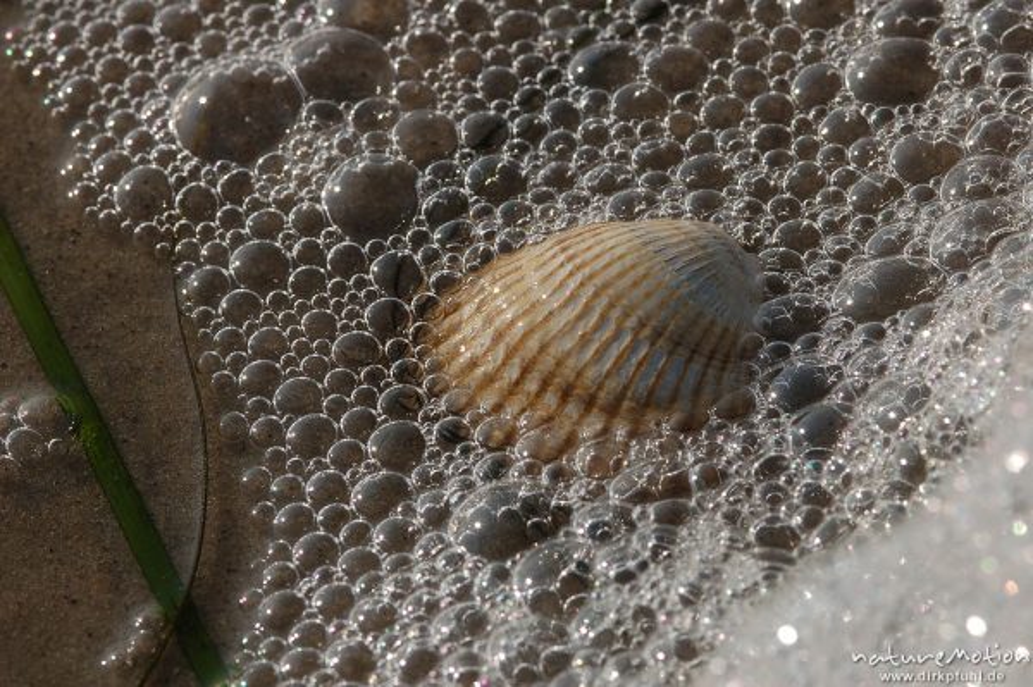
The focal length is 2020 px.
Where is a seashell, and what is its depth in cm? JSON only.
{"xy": [603, 331], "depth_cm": 22.3}
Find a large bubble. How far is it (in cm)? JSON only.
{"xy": [236, 111], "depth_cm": 25.0}
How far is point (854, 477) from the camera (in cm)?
21.7
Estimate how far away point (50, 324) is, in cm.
23.4
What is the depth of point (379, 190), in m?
0.243
